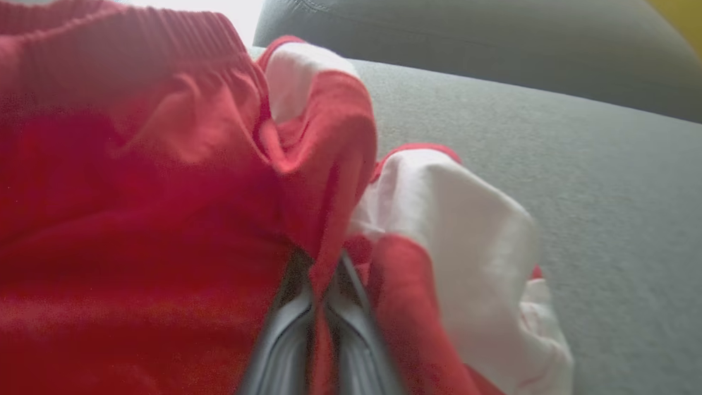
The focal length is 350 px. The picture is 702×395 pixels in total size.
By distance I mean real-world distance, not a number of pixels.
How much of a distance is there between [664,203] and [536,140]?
6.0 cm

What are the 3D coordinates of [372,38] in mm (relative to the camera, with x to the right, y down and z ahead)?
(20, -155, 354)

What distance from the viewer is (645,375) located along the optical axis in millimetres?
102

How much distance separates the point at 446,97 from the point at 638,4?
43.5cm

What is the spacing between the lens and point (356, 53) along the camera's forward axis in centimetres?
35.3

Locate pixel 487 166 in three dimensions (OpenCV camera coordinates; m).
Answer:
(0.057, -0.013, 0.151)

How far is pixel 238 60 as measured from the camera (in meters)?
0.121

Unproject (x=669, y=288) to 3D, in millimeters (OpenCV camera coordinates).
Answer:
(113, 33, 126)

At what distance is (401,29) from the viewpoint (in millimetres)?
357

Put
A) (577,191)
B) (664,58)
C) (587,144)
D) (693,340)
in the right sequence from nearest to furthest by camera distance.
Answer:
(693,340), (577,191), (587,144), (664,58)

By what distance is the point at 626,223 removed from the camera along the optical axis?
14.4 centimetres

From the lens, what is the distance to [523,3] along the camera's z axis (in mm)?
379

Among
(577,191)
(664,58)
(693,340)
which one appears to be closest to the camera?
(693,340)

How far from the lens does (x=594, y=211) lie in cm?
14.5

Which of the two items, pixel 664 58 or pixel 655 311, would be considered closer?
pixel 655 311

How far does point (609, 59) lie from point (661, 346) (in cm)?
40.4

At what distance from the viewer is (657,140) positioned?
0.196 m

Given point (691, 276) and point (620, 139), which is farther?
point (620, 139)

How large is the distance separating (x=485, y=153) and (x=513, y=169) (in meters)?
0.013

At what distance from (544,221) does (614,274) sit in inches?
1.12

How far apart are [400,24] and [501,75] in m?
0.119

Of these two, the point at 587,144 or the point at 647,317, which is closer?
the point at 647,317

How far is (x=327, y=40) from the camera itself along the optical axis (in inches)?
13.76
